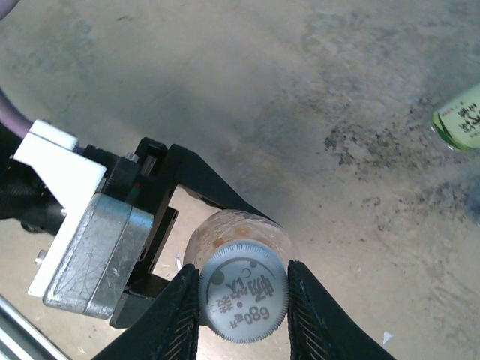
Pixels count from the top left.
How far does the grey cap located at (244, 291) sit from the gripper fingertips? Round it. That's about 1 centimetre.
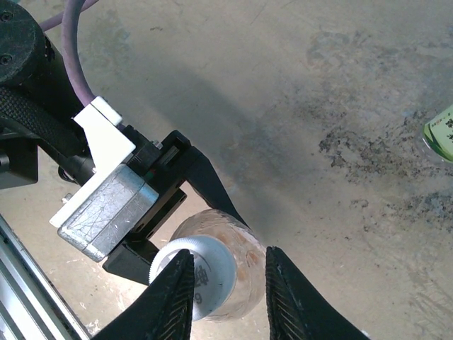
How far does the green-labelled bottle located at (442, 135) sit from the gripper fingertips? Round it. That's about 32 centimetres.
